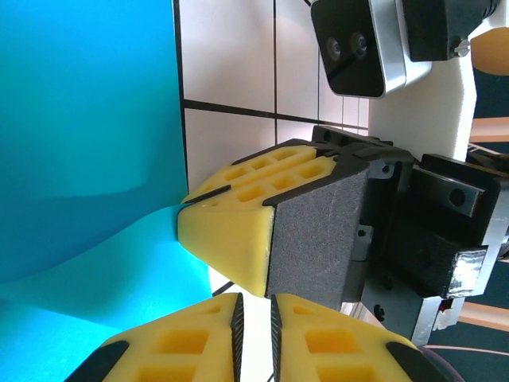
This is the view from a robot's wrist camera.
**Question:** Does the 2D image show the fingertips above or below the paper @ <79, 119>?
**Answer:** Below

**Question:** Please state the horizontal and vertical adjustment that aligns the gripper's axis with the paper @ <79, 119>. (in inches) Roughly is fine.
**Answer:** Left by 2 in / up by 2 in

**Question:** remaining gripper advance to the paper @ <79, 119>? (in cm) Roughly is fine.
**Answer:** 3 cm

